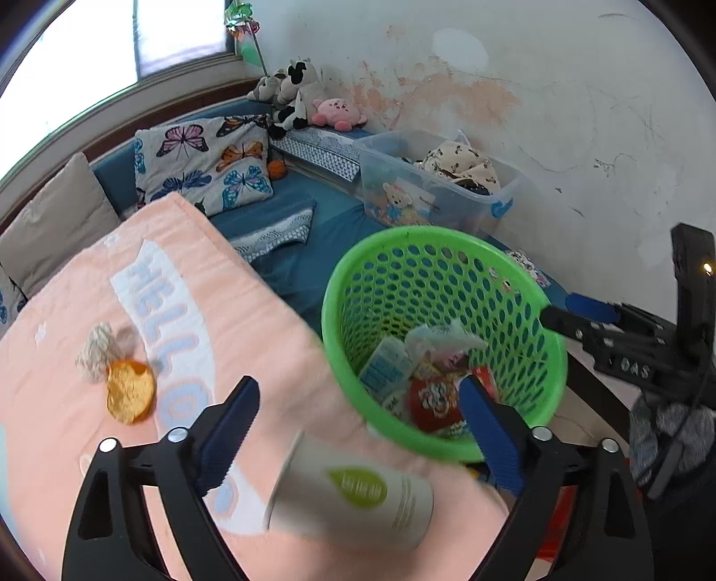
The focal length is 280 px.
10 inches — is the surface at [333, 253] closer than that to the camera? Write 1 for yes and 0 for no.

0

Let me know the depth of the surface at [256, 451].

6.8 inches.

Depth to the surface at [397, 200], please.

28.6 inches.

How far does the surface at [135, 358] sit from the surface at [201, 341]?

3.3 inches.

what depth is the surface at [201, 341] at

9.0 inches.

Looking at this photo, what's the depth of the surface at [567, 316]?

6.1 inches.

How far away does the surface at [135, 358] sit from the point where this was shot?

8.2 inches.

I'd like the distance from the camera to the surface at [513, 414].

3.1 inches.

